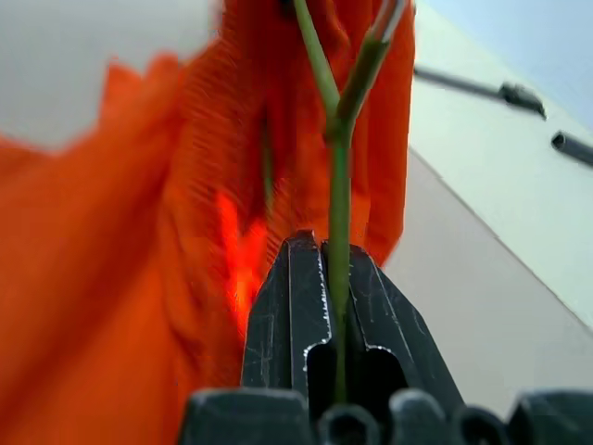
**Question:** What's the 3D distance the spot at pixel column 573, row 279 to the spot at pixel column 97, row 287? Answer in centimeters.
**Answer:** Around 35.8cm

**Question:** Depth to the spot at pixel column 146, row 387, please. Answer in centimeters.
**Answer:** Around 12.2cm

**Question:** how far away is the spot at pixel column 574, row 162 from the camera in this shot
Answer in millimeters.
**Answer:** Around 488mm

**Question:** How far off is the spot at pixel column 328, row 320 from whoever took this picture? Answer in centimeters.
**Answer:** Around 6.3cm

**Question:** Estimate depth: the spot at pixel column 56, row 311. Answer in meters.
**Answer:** Around 0.127m

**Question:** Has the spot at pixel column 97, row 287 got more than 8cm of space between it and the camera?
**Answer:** Yes

